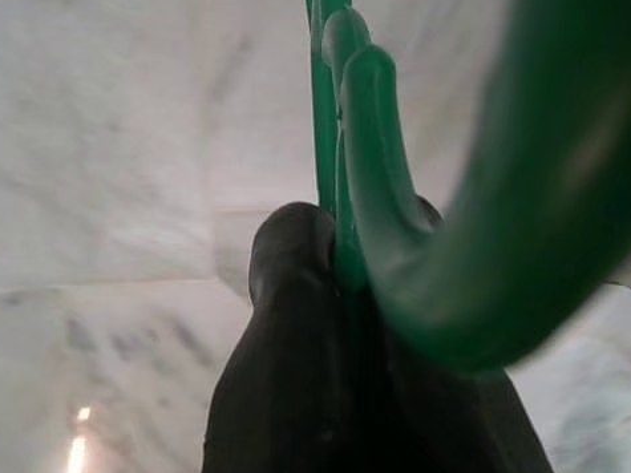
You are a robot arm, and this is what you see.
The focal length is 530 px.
- Camera-to-spot at x=116, y=125 range? Roughly is fine. Write numbers in words.
- Six hundred seventy-nine millimetres.
- Which has the larger depth value, the spot at x=623, y=206 or the spot at x=21, y=227?
- The spot at x=21, y=227.
- How far into the scene is the spot at x=160, y=88, counting from the camera? Roughly is fine. Write numbers in words.
- Six hundred forty-seven millimetres.
- Depth check: which is nearer the camera, the spot at x=51, y=93 or the spot at x=502, y=185?
- The spot at x=502, y=185.
- Based on this photo, what's the distance between the spot at x=51, y=93 and the spot at x=160, y=88? Roughly is fine. Write numbers in words.
- One hundred sixty-nine millimetres.
- How much distance separates the camera from the spot at x=599, y=440? Roughly is fine. Write numbers in words.
- Seven hundred eighteen millimetres.
